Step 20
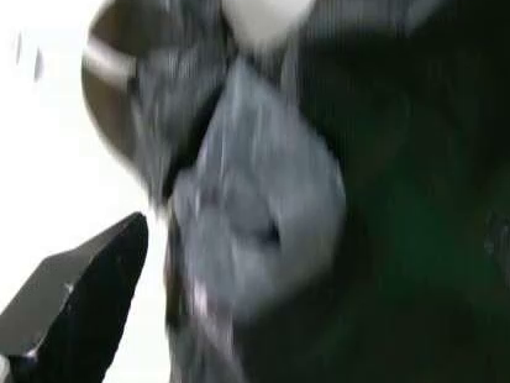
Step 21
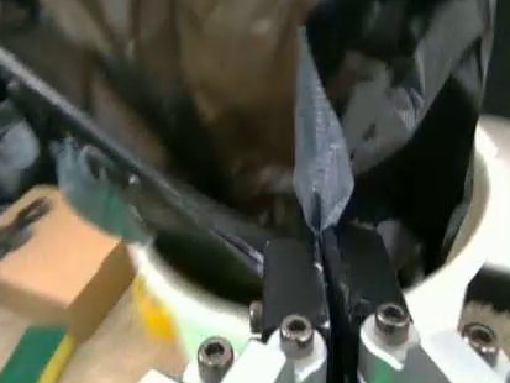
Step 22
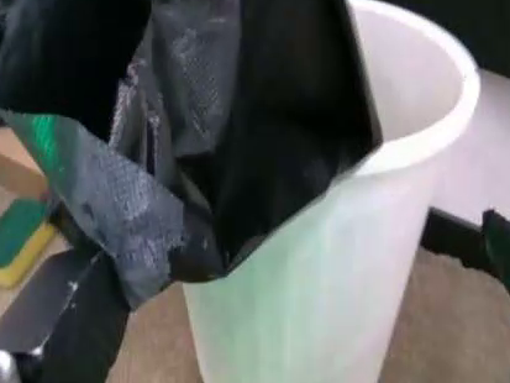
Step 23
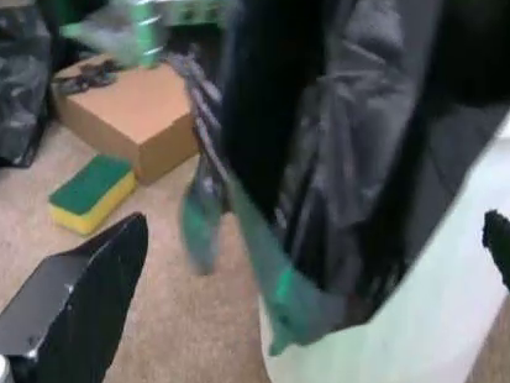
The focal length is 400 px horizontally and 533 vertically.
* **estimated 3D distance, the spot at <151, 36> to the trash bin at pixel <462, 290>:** 21 cm
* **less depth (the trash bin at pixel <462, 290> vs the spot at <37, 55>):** the trash bin at pixel <462, 290>
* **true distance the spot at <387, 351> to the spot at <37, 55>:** 72 cm
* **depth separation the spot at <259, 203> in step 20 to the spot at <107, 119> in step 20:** 4 cm
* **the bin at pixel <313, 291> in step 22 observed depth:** 26 cm
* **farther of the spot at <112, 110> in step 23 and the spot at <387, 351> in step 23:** the spot at <112, 110> in step 23
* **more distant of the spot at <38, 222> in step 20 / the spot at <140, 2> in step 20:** the spot at <38, 222> in step 20
